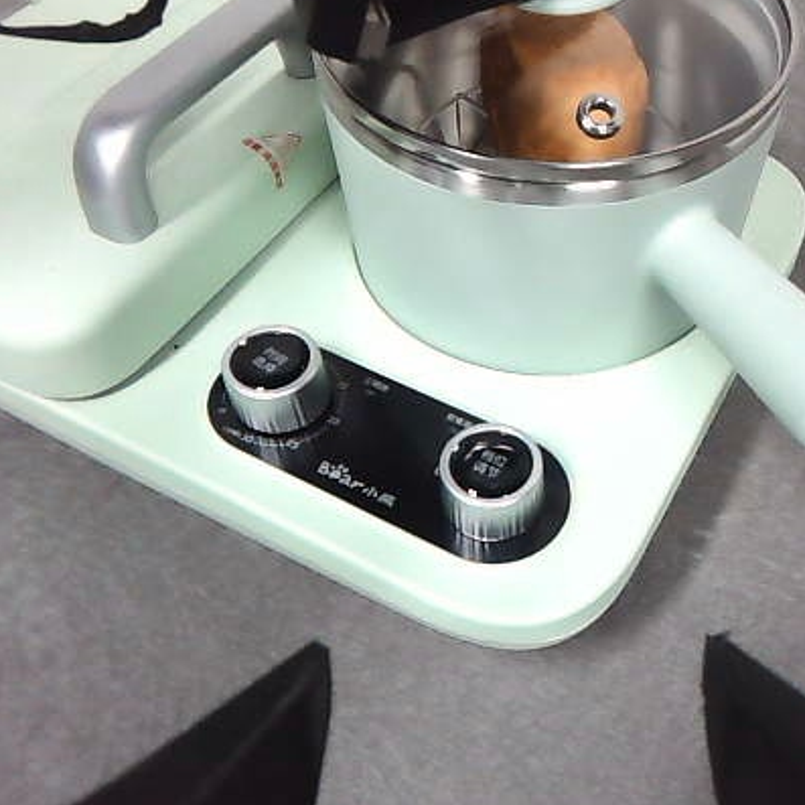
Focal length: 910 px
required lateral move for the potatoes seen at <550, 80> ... Right.
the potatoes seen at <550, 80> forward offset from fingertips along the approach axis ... 21.8 centimetres.
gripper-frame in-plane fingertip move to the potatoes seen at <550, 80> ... Right by 1.1 centimetres; up by 7.7 centimetres.
